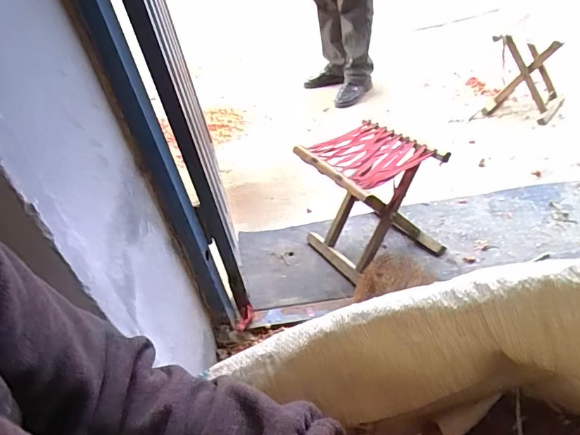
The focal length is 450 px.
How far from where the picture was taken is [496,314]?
304 millimetres

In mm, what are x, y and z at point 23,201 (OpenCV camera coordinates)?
(-252, -15, 441)

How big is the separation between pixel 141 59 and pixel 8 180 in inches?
11.93

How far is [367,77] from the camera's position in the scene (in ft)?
6.577

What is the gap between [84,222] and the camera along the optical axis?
539 mm

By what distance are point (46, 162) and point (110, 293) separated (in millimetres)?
177

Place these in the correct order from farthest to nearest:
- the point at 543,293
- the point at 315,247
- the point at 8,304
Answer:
the point at 315,247, the point at 543,293, the point at 8,304

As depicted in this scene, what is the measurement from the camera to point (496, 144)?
156.8cm

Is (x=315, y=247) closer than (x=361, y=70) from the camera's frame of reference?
Yes

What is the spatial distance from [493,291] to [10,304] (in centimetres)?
29.6

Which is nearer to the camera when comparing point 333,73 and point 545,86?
point 545,86

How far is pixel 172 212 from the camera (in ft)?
2.601

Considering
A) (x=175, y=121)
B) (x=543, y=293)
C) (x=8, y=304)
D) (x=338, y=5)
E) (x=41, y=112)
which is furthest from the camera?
(x=338, y=5)

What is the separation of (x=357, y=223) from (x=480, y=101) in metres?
1.020

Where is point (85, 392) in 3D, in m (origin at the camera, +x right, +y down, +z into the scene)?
(-0.124, 0.107, 0.280)

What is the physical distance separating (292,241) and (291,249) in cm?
2.7

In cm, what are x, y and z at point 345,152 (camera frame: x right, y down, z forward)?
(13.0, -15.3, 103.8)

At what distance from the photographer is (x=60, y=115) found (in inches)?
19.91

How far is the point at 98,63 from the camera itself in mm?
595

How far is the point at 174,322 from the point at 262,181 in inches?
33.29

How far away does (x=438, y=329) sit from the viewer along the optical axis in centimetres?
33.4

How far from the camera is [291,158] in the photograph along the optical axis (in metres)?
1.613
